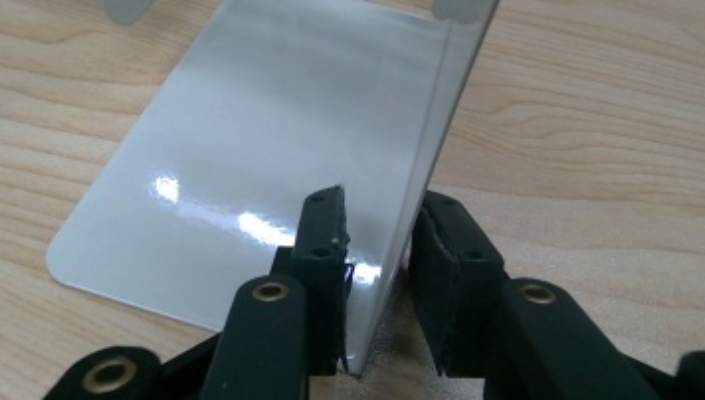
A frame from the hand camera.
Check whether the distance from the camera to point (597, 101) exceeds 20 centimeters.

No

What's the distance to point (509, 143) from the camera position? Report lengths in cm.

13.9 centimeters

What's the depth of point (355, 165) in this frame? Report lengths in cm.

12.9 centimeters

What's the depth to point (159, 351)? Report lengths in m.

0.097 meters

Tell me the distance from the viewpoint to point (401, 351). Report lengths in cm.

10.2 centimeters

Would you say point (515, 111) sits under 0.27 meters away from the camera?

Yes

